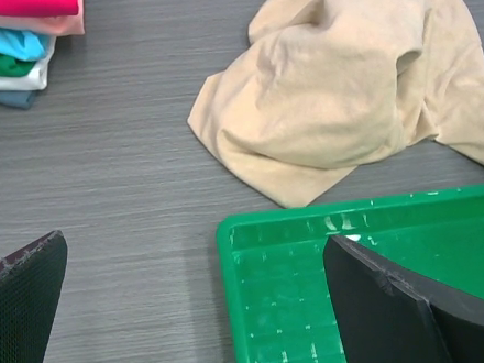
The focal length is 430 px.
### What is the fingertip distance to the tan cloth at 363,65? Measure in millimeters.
345

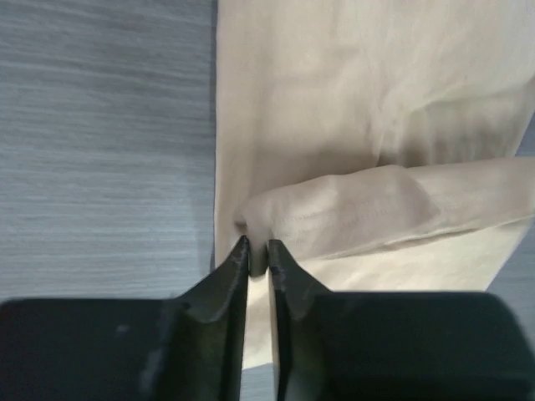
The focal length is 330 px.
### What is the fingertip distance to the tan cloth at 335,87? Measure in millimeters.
102

